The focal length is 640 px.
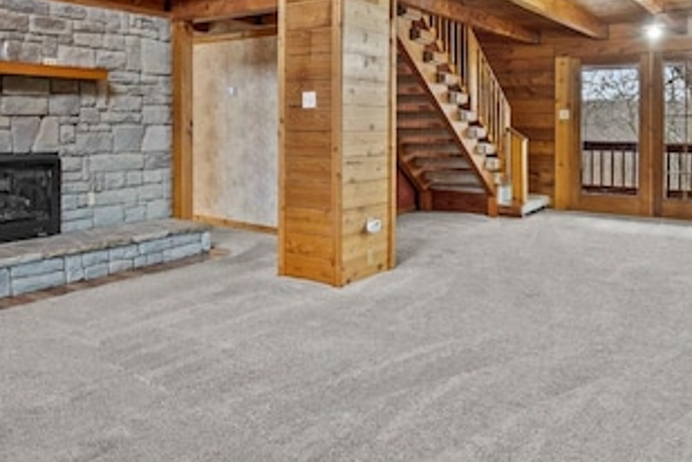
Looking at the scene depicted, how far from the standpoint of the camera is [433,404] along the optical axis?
9.27 ft

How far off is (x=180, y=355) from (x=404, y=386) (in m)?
1.11

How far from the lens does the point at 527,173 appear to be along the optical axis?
346 inches

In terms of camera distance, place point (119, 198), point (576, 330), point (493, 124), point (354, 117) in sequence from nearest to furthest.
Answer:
point (576, 330)
point (354, 117)
point (119, 198)
point (493, 124)

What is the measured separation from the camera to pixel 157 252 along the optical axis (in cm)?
516

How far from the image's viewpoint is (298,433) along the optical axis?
99.7 inches

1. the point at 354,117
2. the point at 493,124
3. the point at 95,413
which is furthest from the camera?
the point at 493,124

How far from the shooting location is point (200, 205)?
7287 millimetres

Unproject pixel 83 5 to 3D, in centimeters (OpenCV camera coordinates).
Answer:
(-221, -188, 499)

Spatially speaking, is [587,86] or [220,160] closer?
[220,160]

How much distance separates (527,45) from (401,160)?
2.51m

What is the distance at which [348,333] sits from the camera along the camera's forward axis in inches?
145

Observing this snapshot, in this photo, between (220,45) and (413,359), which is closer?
(413,359)

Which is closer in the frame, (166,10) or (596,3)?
(166,10)

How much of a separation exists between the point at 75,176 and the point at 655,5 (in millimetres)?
5832

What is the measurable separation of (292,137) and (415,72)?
6.99 feet

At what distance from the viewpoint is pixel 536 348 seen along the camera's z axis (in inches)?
139

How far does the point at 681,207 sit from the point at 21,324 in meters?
7.46

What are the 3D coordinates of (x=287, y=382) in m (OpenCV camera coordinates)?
(-0.28, 0.66, 2.99)

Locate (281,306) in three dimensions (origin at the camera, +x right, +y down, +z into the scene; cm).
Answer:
(-43, 45, 413)

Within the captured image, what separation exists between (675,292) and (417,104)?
3227 mm

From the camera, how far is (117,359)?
316 cm

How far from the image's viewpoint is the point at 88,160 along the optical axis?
5.20 metres
